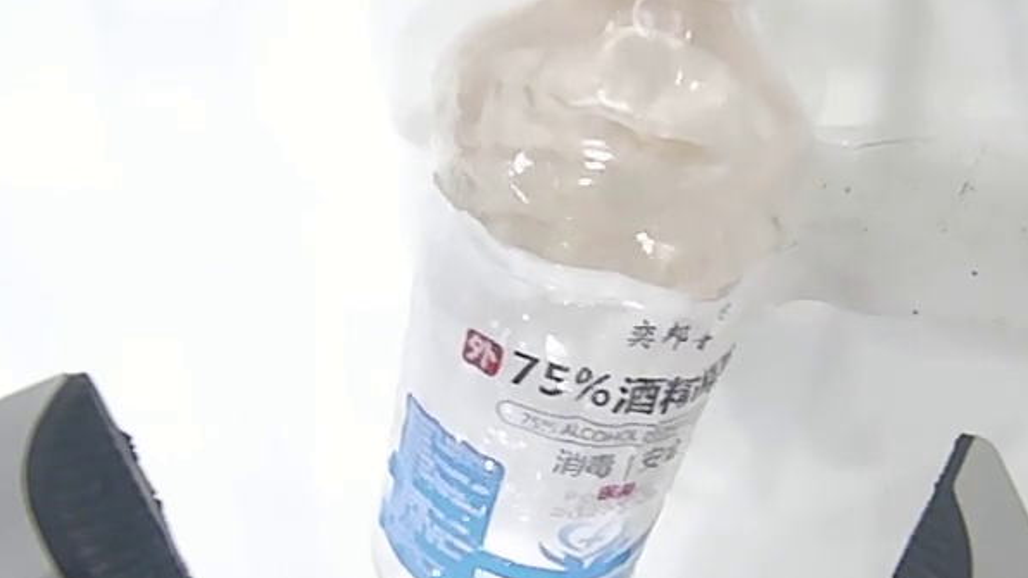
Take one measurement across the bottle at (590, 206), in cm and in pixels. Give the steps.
Actual size ≈ 5.9 cm
Endpoints: (433, 184), (782, 234)
Size in the image = √((782 − 433)² + (234 − 184)²) = 353 px
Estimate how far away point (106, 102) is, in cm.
18.3
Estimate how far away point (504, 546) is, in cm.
16.4
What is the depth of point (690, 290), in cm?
13.2
